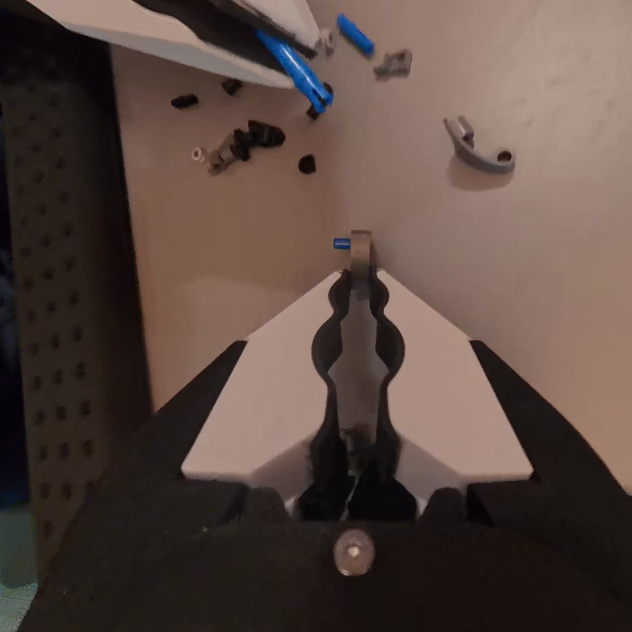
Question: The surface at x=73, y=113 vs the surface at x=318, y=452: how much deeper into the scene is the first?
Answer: 16.7 cm

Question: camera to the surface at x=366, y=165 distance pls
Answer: 15.7 cm

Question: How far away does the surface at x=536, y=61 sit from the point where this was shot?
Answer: 12.2 cm

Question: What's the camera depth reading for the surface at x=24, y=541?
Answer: 45.6 cm

